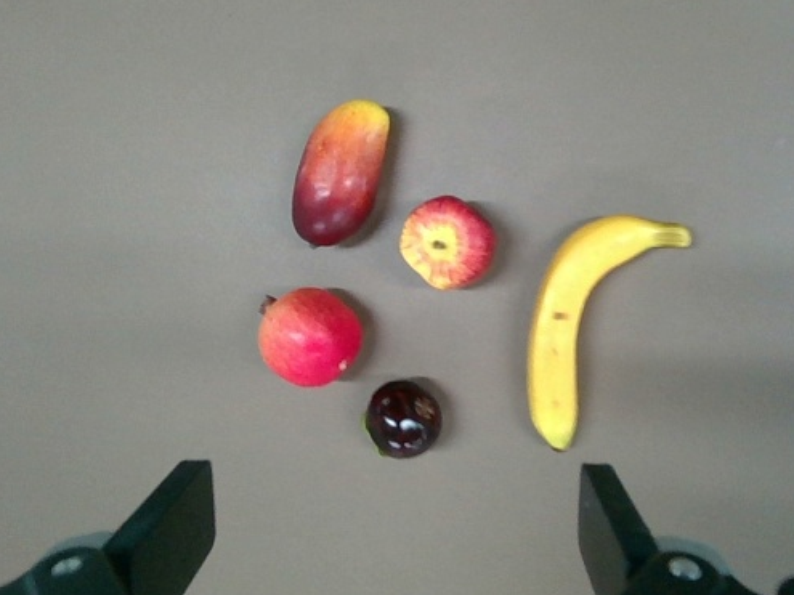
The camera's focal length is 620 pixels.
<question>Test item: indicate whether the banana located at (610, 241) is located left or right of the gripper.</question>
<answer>Right</answer>
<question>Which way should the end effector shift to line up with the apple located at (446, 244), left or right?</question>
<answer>Right</answer>
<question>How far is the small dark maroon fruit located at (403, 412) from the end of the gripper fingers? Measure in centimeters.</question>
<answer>Roughly 31.3 cm</answer>
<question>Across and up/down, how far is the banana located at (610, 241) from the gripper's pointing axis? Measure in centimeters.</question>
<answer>Right 13.7 cm, up 5.1 cm</answer>
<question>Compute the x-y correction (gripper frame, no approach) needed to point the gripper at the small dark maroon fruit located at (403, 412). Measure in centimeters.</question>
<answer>Left 1.4 cm, down 8.0 cm</answer>
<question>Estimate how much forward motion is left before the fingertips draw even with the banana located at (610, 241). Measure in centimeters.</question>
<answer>Roughly 29.3 cm</answer>
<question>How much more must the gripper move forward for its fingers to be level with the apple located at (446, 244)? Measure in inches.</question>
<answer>Roughly 11.3 in</answer>
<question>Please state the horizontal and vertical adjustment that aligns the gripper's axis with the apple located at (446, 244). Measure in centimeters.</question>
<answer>Right 1.8 cm, up 4.9 cm</answer>
